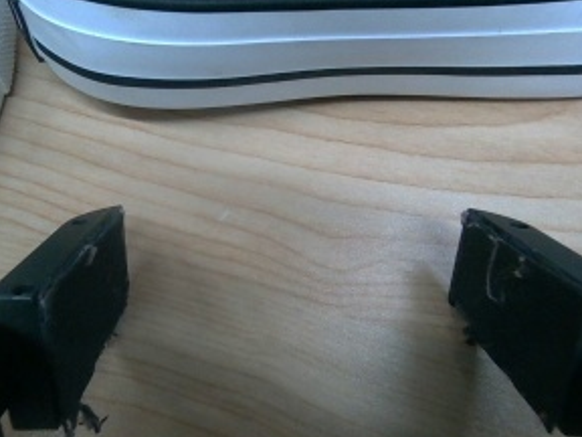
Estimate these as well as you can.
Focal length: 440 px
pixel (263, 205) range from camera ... 0.115 m
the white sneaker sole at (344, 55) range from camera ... 0.108 m
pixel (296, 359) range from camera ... 0.098 m
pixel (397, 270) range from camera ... 0.110 m
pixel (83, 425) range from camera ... 0.088 m
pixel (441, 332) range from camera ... 0.104 m
